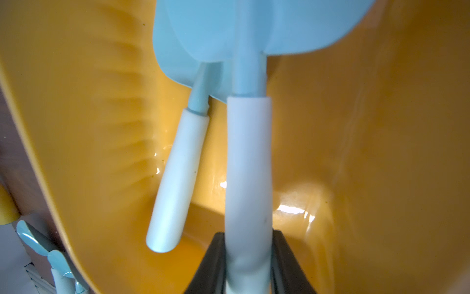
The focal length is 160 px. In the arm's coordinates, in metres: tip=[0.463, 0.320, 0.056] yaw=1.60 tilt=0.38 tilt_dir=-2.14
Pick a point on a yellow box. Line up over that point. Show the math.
Yellow box: at (76, 127)
Going straight down, the gripper lands at: (241, 241)
Offset right in the image: about -0.089 m
Offset up in the image: about 0.060 m
Image right, in the arm's axes = (cos(yaw), sin(yaw)) = (cos(1.60), sin(1.60)) = (-0.029, 1.000)
Image up, in the arm's axes = (-sin(yaw), cos(yaw)) = (-1.000, -0.029)
Move = offset right * image right + offset up * image up = -0.089 * (-0.029, 1.000) + 0.060 * (-1.000, -0.029) = (-0.057, -0.091) m
New position = tip + move = (0.463, 0.320) + (-0.057, -0.091) = (0.406, 0.229) m
Distance to move = sqrt((-0.057)^2 + (-0.091)^2) = 0.107 m
Lined up before moving (within 0.02 m)? 0.107 >= 0.02, so no
